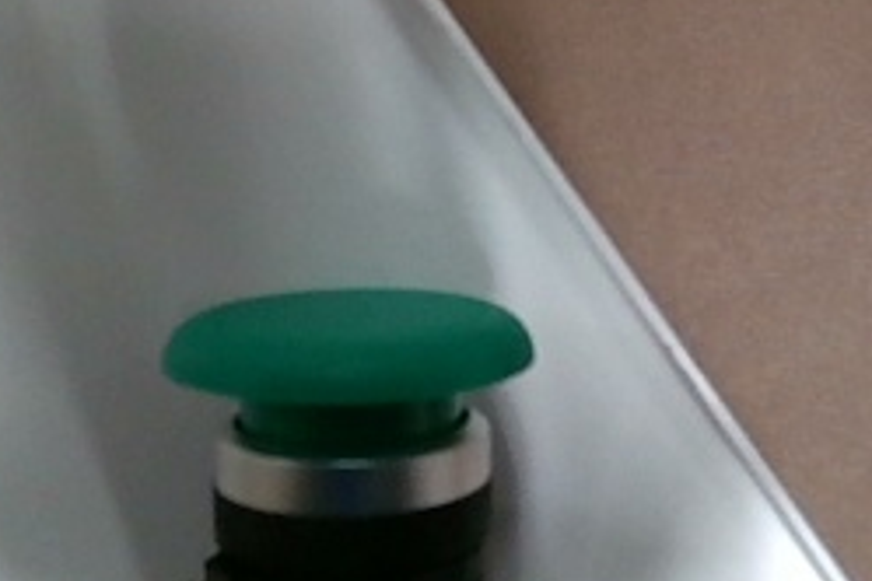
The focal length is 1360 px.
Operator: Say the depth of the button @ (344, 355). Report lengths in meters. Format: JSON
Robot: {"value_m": 0.132}
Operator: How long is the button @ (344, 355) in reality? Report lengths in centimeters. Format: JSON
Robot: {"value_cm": 3.5}
